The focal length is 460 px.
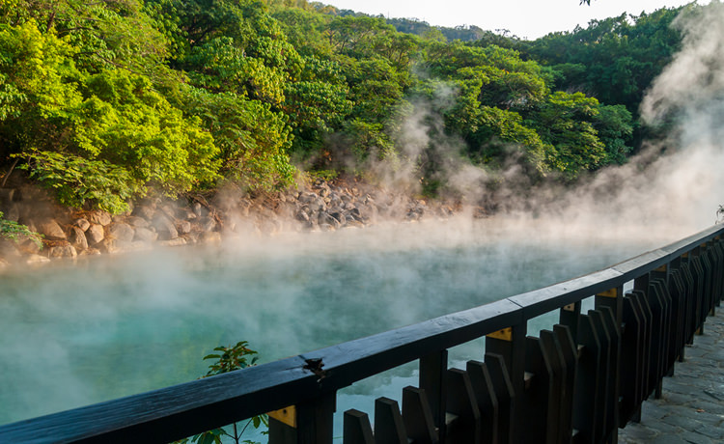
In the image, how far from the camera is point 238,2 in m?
14.5

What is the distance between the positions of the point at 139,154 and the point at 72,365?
4594 mm

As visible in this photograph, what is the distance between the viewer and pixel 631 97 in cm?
2228

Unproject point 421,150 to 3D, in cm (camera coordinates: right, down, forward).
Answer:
(222, -269, 1736)

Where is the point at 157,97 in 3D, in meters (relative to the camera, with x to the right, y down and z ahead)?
(-4.01, -2.44, 9.12)

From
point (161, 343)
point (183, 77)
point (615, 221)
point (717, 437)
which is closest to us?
point (717, 437)

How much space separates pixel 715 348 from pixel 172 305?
585 cm

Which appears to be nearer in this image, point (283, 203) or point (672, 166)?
point (283, 203)

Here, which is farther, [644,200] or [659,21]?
[659,21]

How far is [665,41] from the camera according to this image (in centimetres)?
2231

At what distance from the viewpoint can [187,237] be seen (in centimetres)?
1046

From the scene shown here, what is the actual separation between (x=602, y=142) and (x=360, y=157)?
11024 millimetres

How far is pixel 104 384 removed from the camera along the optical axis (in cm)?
408

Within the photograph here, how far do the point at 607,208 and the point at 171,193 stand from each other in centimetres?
1780

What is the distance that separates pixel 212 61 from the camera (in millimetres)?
12422

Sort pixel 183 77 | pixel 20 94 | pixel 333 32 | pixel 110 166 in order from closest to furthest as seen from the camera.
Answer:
1. pixel 20 94
2. pixel 110 166
3. pixel 183 77
4. pixel 333 32

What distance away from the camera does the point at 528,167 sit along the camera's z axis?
18.8m

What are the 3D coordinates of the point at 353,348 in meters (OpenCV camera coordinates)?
(-0.01, 0.19, 0.70)

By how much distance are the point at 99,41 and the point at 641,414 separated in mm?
10051

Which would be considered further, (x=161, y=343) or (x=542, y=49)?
(x=542, y=49)

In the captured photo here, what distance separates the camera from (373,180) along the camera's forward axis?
1638 cm

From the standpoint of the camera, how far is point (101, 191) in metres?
7.85

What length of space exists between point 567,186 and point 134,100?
56.3 feet
